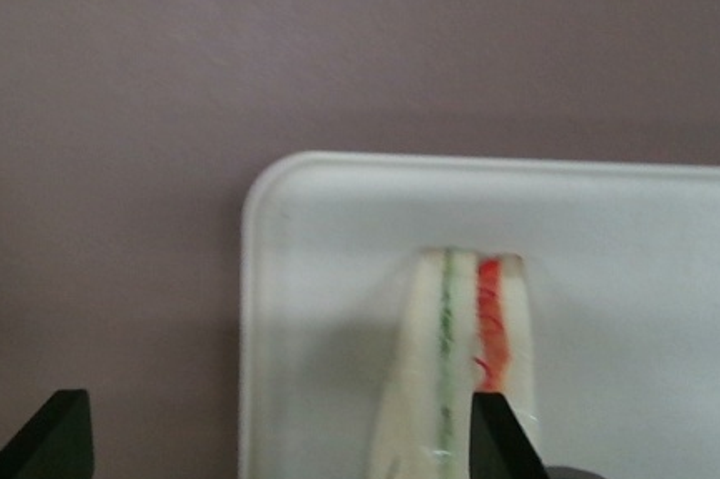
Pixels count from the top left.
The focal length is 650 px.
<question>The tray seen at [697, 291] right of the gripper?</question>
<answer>Yes</answer>
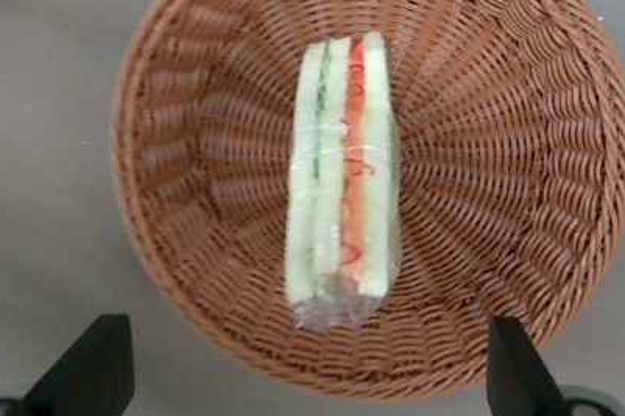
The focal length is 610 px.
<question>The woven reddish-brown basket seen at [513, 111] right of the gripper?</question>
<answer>Yes</answer>
